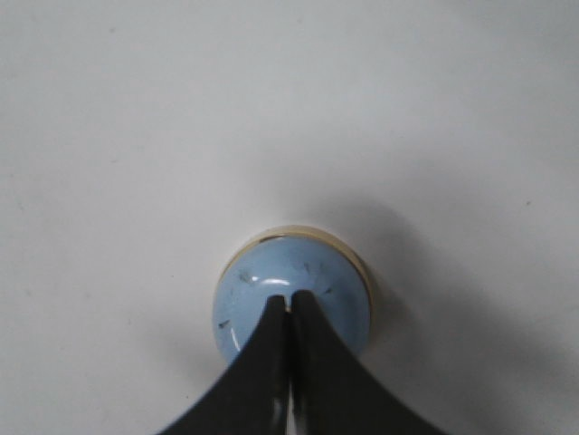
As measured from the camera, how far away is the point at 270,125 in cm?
18.2

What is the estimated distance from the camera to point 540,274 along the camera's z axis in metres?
0.176

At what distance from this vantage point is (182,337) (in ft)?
0.626

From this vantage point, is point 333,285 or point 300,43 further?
point 300,43

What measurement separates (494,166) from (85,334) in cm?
18.3

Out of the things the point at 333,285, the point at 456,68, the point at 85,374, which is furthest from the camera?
the point at 85,374

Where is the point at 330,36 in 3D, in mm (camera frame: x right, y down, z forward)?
(17, -67, 177)

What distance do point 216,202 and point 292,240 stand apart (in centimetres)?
4.5

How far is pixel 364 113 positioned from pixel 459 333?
0.314 feet

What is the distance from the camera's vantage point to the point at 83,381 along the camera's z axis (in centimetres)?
19.5

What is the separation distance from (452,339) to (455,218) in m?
0.049

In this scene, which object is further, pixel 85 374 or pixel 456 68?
pixel 85 374

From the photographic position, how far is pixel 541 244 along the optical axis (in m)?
0.175

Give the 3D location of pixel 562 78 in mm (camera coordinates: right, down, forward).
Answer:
(104, -48, 170)

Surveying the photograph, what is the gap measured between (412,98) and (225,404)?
0.142 meters

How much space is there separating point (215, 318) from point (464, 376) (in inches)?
4.09

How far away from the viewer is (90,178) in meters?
0.191

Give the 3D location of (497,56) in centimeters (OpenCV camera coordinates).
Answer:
(8.0, -5.7, 17.1)

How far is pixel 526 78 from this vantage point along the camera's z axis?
17.1cm

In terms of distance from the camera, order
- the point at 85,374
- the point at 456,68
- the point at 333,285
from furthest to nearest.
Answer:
1. the point at 85,374
2. the point at 456,68
3. the point at 333,285

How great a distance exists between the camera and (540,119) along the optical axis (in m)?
0.171

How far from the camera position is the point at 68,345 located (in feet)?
0.640
